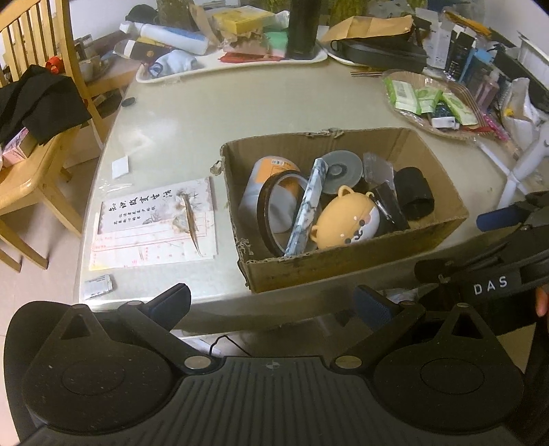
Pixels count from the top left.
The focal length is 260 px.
[request] Not the pixel distance, the real one: how far is pixel (277, 19) from pixel (206, 177), in mm? Just the number.
[reply] 425
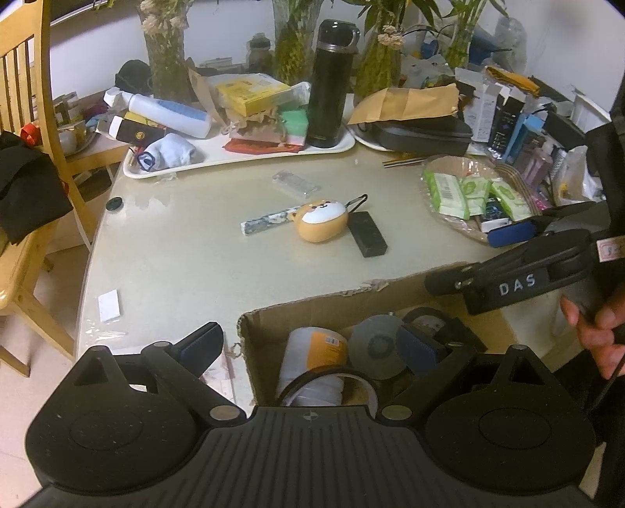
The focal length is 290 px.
[request] Not the pixel distance, the real one: how far is pixel (182, 88) from pixel (515, 435), in mm? Just the number.
[reply] 650
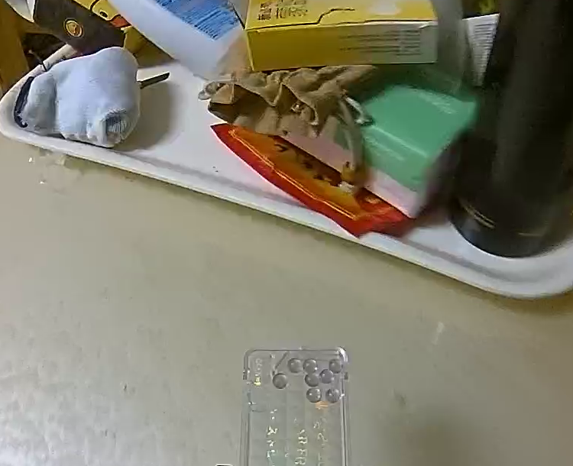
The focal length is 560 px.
[request] Not the pixel distance, the real one: how far is pixel (260, 464) from pixel (305, 301), in mm? Just the number.
[reply] 155
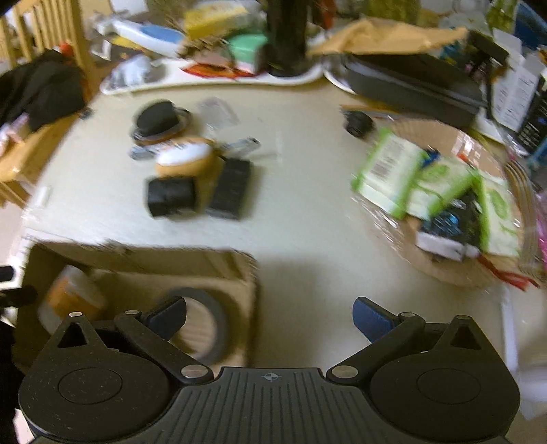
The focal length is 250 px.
[request] Not the pixel distance, the real one: how far is pixel (300, 136) from pixel (286, 22), in mm? Just the number.
[reply] 176
